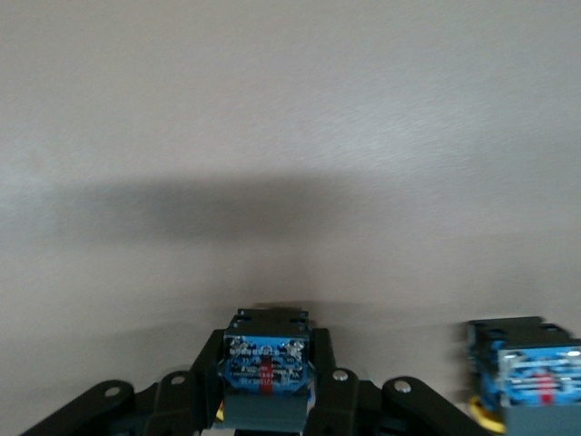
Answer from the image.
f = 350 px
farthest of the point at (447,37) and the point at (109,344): The point at (109,344)
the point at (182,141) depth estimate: 155 mm
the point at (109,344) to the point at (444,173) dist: 175 mm
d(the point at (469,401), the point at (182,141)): 175 mm
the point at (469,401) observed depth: 159 mm
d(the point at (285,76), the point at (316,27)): 24 mm
